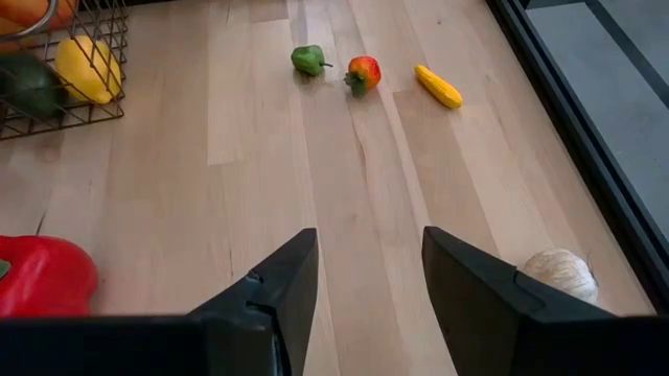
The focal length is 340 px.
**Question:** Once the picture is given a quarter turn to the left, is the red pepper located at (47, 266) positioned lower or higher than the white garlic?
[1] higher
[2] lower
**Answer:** [2]

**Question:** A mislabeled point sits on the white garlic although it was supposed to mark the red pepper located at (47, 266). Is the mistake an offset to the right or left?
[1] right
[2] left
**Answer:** [1]

